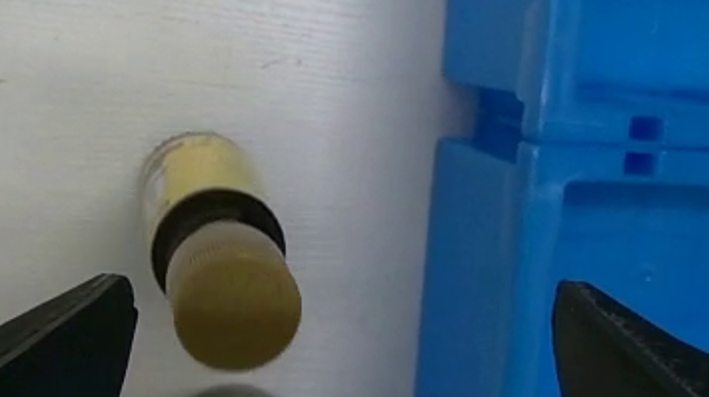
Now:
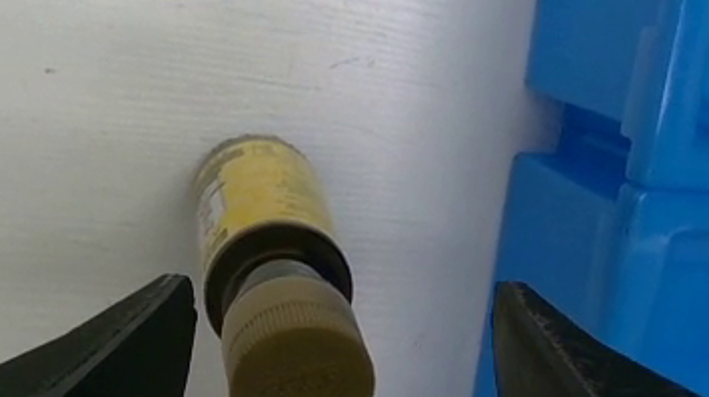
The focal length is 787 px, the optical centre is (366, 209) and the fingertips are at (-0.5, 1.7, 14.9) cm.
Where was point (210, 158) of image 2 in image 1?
[153, 155]
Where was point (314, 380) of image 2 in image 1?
[249, 303]
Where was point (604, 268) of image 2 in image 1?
[511, 222]
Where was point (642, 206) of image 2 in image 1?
[536, 160]
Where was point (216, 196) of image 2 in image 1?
[159, 180]
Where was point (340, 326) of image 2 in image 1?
[271, 260]
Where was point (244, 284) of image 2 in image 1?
[185, 240]
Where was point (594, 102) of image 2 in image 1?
[496, 81]
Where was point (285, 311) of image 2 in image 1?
[221, 249]
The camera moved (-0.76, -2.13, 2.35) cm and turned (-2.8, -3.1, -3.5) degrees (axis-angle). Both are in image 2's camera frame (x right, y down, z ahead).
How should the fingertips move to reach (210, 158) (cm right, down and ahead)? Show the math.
Same point in image 1: (153, 155)
Lens distortion: small
With the camera's turn undone = (153, 155) rotated by (2.8, 3.1, 3.5) degrees = (202, 106)
Shift in y = 106 - 158 = -52 px
Pixels from centre = 106 - 209 = -103 px
Depth = (focal length * move down - pixels from centre * move ahead) / shift = (787 * (-2.13) - (-103) * 2.35) / (-52) = (-1676.31 - (-242.05)) / (-52) = -1434.26 / (-52) = 27.6 cm
Right of the camera = (x - centre x) * depth / focal length = (210 - 366) * 27.6 / 787 = -5.5 cm
Down from the camera = (y - centre y) * depth / focal length = (158 - 209) * 27.6 / 787 = -1.8 cm
Offset = (right, down, depth) - fingertips = (-5.5, -1.8, 27.6) - (-0.5, 1.7, 14.9) = (-5.0, -3.5, 12.7) cm
Would closing now pinch that exact spot? no
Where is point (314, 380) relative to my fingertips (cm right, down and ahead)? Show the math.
Same point in image 1: (249, 303)
Lens distortion: small
With the camera's turn undone = (249, 303) rotated by (2.8, 3.1, 3.5) degrees = (288, 258)
Shift in y = 258 - 380 = -122 px
Pixels from centre = 258 - 209 = 49 px
Depth = (focal length * move down - pixels from centre * move ahead) / shift = (787 * (-2.13) - 49 * 2.35) / (-122) = (-1676.31 - 115.15) / (-122) = -1791.46 / (-122) = 14.7 cm
Right of the camera = (x - centre x) * depth / focal length = (314 - 366) * 14.7 / 787 = -1.0 cm
Down from the camera = (y - centre y) * depth / focal length = (380 - 209) * 14.7 / 787 = 3.2 cm
Offset = (right, down, depth) - fingertips = (-1.0, 3.2, 14.7) - (-0.5, 1.7, 14.9) = (-0.5, 1.5, -0.2) cm
Would closing now pinch that exact spot? yes
